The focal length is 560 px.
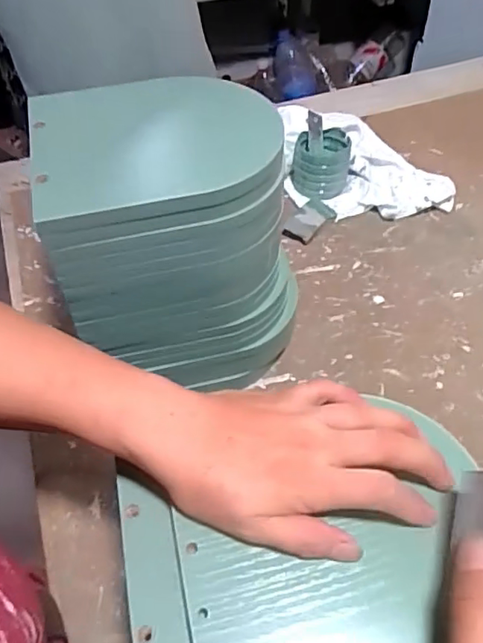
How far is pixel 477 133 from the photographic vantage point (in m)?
0.79

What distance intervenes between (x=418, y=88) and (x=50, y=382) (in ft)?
2.69

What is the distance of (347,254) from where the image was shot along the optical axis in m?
0.65

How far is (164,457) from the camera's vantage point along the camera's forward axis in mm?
289

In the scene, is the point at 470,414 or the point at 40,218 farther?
the point at 470,414

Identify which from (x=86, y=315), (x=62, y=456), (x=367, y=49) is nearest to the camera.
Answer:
(x=86, y=315)

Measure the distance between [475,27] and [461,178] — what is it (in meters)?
0.94

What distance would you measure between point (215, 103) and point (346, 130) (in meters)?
0.34

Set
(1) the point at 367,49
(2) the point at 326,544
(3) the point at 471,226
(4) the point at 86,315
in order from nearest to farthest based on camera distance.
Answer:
(2) the point at 326,544, (4) the point at 86,315, (3) the point at 471,226, (1) the point at 367,49

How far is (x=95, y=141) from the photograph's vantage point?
1.305ft

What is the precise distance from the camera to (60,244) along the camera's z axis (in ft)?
1.14

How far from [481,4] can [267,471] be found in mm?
1474

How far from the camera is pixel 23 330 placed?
320 mm

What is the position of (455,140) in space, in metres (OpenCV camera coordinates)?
(0.298, -0.253, 0.789)

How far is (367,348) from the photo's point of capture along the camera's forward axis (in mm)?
558

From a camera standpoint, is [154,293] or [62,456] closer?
[154,293]

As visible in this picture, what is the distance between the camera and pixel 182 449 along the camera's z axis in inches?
11.34

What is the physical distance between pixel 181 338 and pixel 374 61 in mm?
1543

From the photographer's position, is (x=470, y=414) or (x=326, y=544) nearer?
(x=326, y=544)

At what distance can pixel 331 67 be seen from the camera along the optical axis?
174.8 centimetres

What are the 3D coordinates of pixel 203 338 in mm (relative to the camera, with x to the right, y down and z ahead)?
(-31, 14, 456)

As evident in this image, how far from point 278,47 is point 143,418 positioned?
5.115 feet

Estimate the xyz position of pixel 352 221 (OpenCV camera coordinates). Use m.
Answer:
(0.135, -0.121, 0.683)
